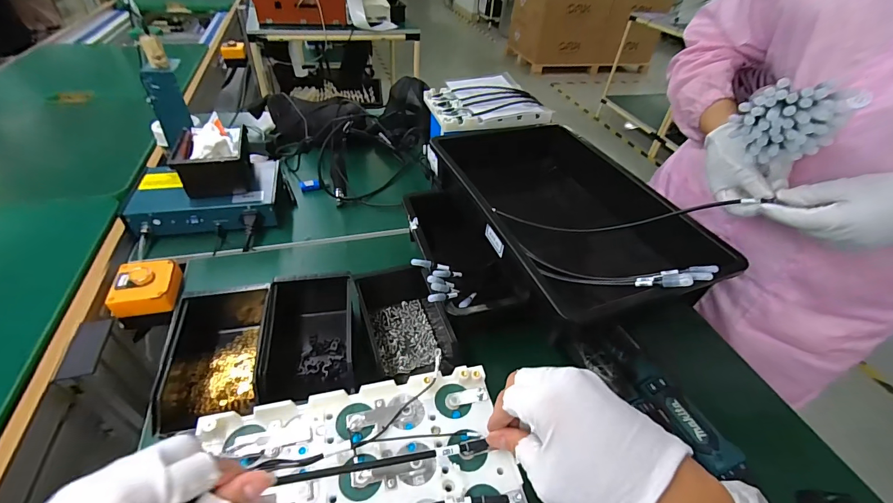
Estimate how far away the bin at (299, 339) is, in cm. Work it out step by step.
Opposite edges: (303, 278), (303, 400)
True span ≈ 16.1 cm
Apparent span = 400 − 278 = 122 px
Focal length ≈ 380 px
Depth = focal length × true span / apparent span = 380 × 16.1 / 122 = 50.1 cm
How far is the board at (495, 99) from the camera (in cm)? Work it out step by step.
Opposite edges: (423, 95), (552, 115)
True span ≈ 28.5 cm
Apparent span = √((552 − 423)² + (115 − 95)²) = 131 px
Depth = focal length × true span / apparent span = 380 × 28.5 / 131 = 82.7 cm
